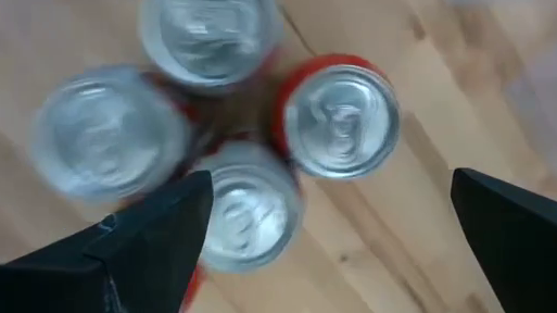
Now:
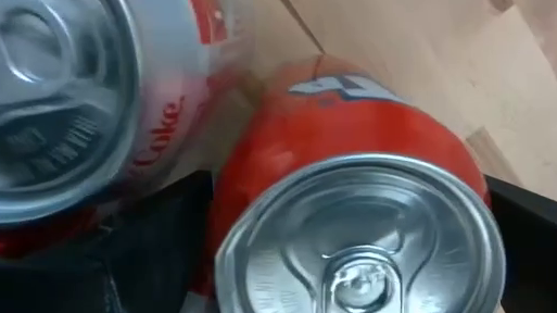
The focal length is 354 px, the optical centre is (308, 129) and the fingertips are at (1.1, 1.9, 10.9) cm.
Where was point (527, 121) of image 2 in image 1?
[439, 110]
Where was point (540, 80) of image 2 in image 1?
[444, 85]
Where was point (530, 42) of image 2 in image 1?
[438, 59]
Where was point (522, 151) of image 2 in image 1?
[436, 128]
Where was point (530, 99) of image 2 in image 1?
[440, 96]
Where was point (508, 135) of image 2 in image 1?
[426, 117]
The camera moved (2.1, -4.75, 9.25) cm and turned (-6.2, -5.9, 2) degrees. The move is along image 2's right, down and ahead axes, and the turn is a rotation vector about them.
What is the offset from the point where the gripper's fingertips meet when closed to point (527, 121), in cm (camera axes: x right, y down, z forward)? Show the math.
Same point in image 1: (439, 110)
Lens distortion: small
With the camera's turn undone = (439, 110) rotated by (6.2, 5.9, -2) degrees = (483, 64)
Parallax in y = 64 - 121 = -57 px
Pixels from centre = 64 - 129 = -65 px
Depth = (focal length * move down - pixels from centre * move ahead) / parallax = (354 * (-4.75) - (-65) * 9.25) / (-57) = (-1681.5 - (-601.25)) / (-57) = -1080.25 / (-57) = 19.0 cm
Right of the camera = (x - centre x) * depth / focal length = (527 - 308) * 19.0 / 354 = 11.8 cm
Down from the camera = (y - centre y) * depth / focal length = (121 - 129) * 19.0 / 354 = -0.4 cm
Offset = (right, down, depth) - fingertips = (11.8, -0.4, 19.0) - (1.1, 1.9, 10.9) = (10.7, -2.3, 8.1) cm
If I closed now, would that point be between the fingertips? no
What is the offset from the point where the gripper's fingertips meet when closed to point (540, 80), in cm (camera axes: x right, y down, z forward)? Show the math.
Same point in image 1: (444, 85)
Lens distortion: small
With the camera's turn undone = (444, 85) rotated by (6.2, 5.9, -2) degrees = (489, 37)
Parallax in x = 489 - 540 = -51 px
Pixels from centre = 489 - 308 = 181 px
Depth = (focal length * move right - pixels from centre * move ahead) / parallax = (354 * 2.1 - 181 * 9.25) / (-51) = (743.4 - 1674.25) / (-51) = -930.85 / (-51) = 18.3 cm
Right of the camera ~ 12.2 cm
Down from the camera ~ -2.5 cm
Offset = (right, down, depth) - fingertips = (12.2, -2.5, 18.3) - (1.1, 1.9, 10.9) = (11.1, -4.4, 7.4) cm
If I closed now, would that point be between the fingertips? no
